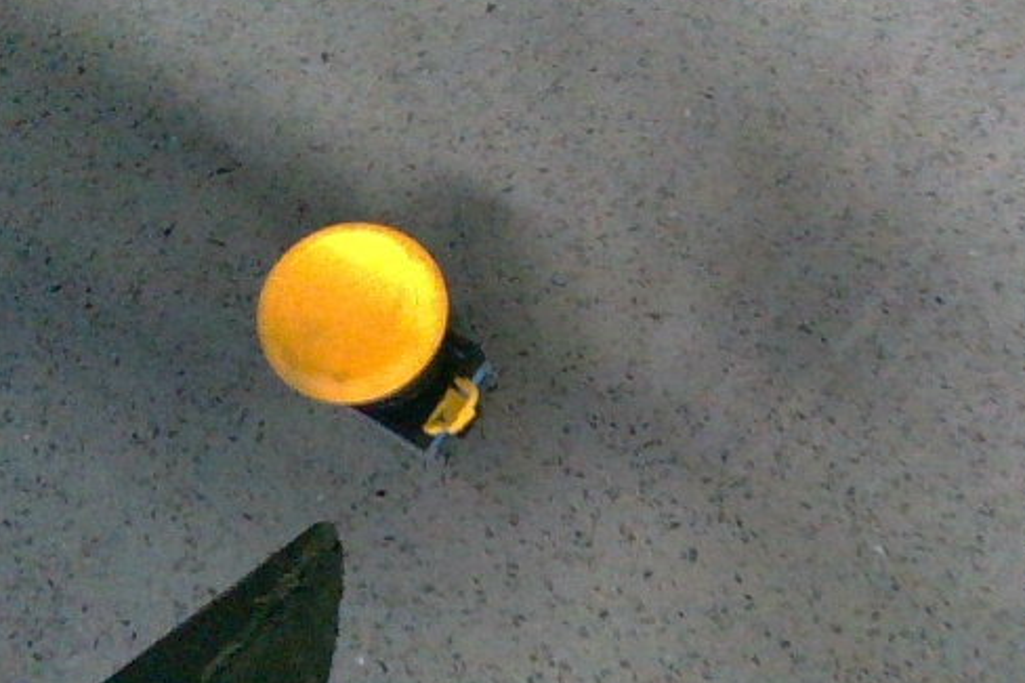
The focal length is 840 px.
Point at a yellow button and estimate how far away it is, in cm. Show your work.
Pixel: (356, 307)
Edges: (259, 314), (448, 314)
Apparent size = 448 - 259 = 189 px
Real size ~ 3.8 cm
Depth = focal length * real size / apparent size = 840 * 3.8 / 189 = 16.9 cm
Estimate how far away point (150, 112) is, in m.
0.266
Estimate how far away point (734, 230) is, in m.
0.255
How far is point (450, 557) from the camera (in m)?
0.225
